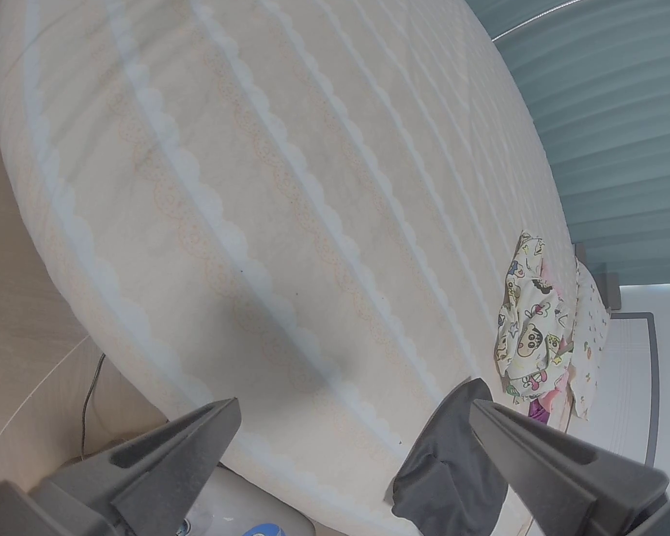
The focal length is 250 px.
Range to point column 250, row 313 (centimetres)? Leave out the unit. 15.6
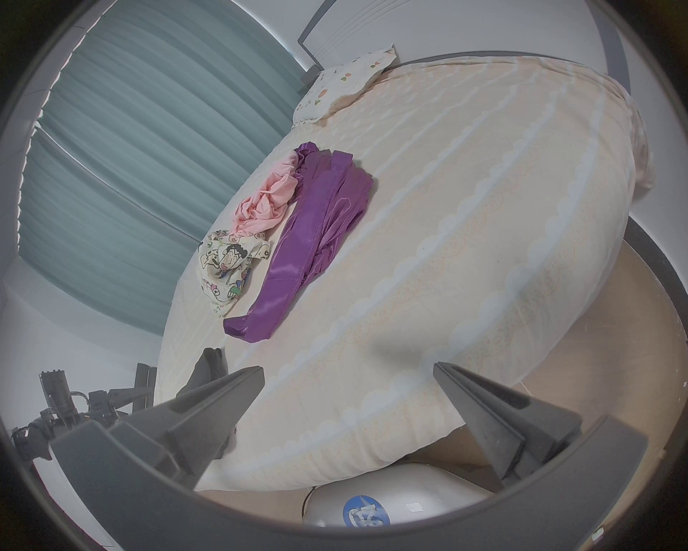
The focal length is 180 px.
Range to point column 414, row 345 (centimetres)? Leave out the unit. 13.0
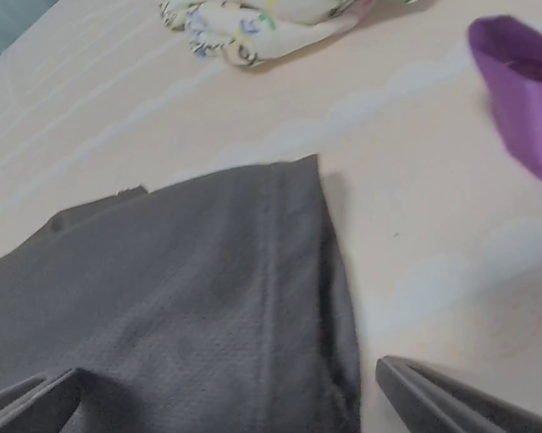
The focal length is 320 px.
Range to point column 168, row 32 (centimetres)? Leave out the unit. 24.4
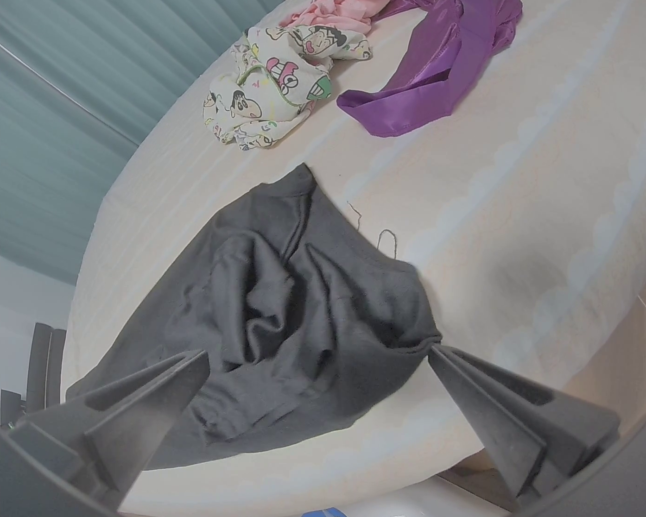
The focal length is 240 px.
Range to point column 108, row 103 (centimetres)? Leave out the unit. 93.5
